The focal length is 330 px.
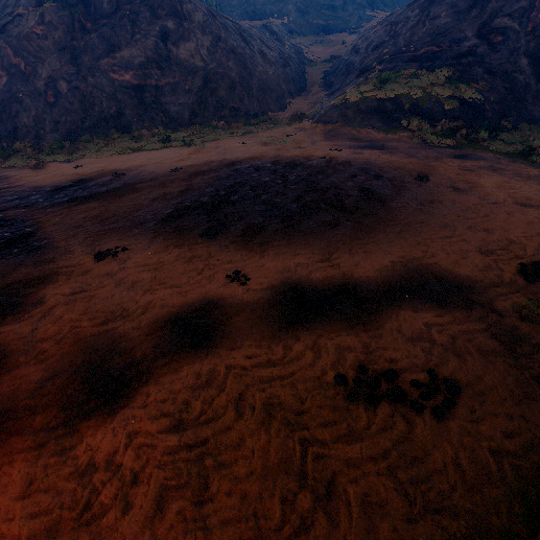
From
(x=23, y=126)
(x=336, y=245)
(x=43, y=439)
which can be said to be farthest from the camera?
(x=23, y=126)

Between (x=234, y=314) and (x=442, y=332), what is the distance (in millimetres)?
3271

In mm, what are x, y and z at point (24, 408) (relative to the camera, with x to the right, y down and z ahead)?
(-3313, 1860, 4462)

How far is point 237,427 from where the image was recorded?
3.97m

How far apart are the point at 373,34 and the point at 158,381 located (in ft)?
106

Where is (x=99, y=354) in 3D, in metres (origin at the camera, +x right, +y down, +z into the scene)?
(-2.70, 1.32, 5.24)

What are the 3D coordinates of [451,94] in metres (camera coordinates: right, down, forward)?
(9.62, -9.37, 17.73)

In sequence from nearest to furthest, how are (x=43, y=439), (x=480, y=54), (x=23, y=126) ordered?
(x=43, y=439) → (x=480, y=54) → (x=23, y=126)

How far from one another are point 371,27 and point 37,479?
1488 inches

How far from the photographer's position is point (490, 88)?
17.9m

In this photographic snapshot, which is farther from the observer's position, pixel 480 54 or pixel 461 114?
pixel 480 54

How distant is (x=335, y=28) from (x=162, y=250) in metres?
51.5

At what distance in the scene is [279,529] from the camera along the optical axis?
325cm

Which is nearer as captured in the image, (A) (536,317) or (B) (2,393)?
(B) (2,393)

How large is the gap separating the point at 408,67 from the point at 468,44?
3.34m

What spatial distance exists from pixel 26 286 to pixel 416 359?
25.2ft

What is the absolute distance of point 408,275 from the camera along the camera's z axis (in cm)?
667

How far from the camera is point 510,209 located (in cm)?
906

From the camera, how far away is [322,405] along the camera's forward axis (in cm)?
421

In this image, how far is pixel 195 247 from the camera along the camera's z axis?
814 cm

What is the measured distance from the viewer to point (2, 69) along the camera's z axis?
22.6 metres

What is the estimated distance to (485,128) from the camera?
16620mm
